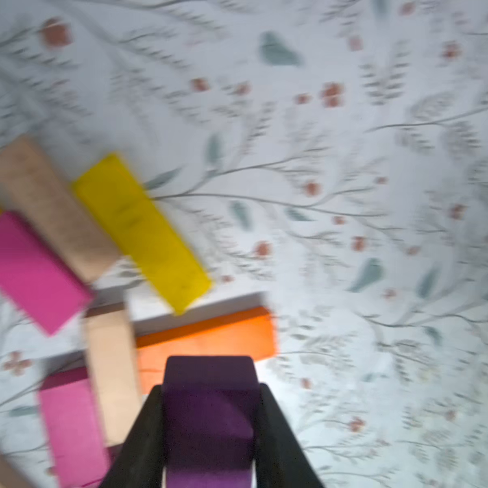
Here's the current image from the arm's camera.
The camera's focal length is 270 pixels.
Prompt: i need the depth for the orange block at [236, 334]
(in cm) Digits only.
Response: 17.1

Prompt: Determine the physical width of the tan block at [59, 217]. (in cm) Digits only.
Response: 2.5

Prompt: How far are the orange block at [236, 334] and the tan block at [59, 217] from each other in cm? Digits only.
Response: 11.9

